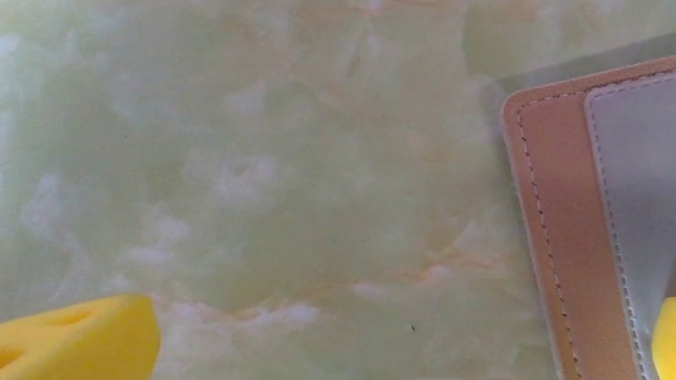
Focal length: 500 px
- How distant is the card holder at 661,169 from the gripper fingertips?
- Around 5.6 centimetres to the card holder at 661,169.
